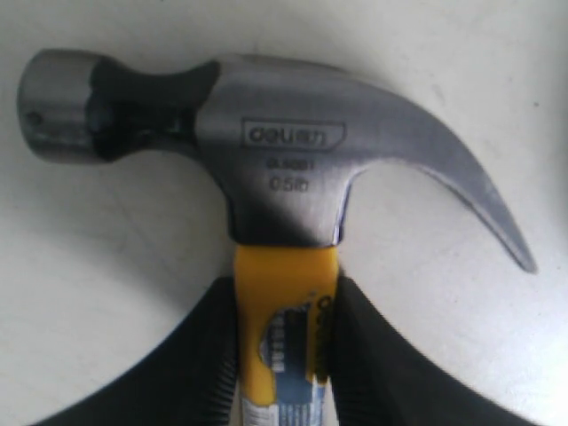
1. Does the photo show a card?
nope
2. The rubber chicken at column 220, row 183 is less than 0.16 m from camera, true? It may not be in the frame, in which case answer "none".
none
3. Give a pixel on the hammer, and its distance along the optical axis in metres. It may not be in the frame, in which case answer "none".
column 284, row 151, 0.08 m
